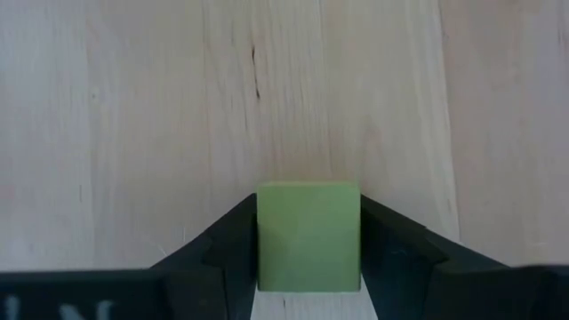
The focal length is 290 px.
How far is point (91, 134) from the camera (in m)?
0.111
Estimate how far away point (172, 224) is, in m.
0.109
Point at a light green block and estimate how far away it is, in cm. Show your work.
Pixel: (308, 235)
Edge pixels: (308, 183), (308, 291)
Size in pixels = 291 - 183 = 108 px
Physical size ≈ 3.0 cm
Depth = focal length · physical size / size in pixels = 290 · 3.0 / 108 = 8.1 cm
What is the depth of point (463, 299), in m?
0.052
